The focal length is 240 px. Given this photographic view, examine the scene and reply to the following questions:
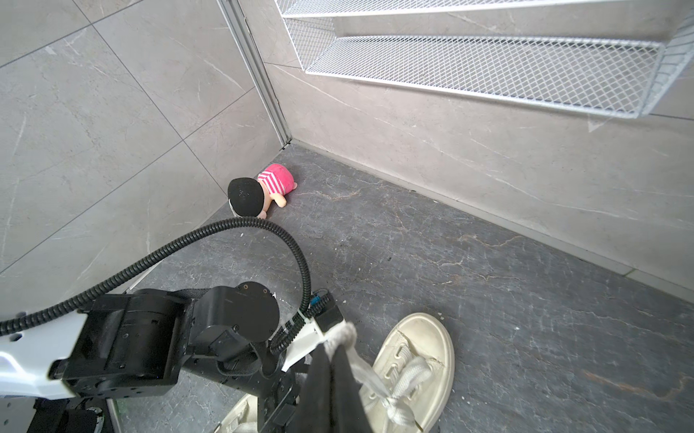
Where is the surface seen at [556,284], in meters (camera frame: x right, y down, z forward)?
(0.367, 0.105, 0.401)

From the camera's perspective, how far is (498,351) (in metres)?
0.37

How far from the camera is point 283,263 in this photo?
55.5 centimetres

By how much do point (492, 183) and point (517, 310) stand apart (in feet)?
0.69

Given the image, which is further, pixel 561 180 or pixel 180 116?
pixel 180 116

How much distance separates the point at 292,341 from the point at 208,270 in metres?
0.42

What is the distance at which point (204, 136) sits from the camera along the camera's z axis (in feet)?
2.28

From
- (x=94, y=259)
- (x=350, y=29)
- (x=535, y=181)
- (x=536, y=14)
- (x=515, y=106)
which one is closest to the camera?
(x=536, y=14)

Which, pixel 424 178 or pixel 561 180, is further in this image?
pixel 424 178

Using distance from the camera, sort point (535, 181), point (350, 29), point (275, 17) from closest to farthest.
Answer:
point (535, 181), point (350, 29), point (275, 17)

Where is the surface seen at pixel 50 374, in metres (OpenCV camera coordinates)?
(-0.207, 0.108, 0.177)

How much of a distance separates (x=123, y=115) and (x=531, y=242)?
889mm

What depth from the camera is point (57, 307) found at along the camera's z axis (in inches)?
7.68

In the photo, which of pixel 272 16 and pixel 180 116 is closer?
pixel 272 16

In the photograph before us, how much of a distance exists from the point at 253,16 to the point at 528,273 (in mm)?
779

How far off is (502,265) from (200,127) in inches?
30.96

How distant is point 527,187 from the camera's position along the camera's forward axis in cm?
41.7

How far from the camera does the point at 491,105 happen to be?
0.37m

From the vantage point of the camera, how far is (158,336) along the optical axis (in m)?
0.21

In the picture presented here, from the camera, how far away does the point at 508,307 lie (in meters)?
0.40

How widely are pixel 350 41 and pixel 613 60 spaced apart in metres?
0.35

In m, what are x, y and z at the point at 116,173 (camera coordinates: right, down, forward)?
(-0.519, -0.097, 0.579)

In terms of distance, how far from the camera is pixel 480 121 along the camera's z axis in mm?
396
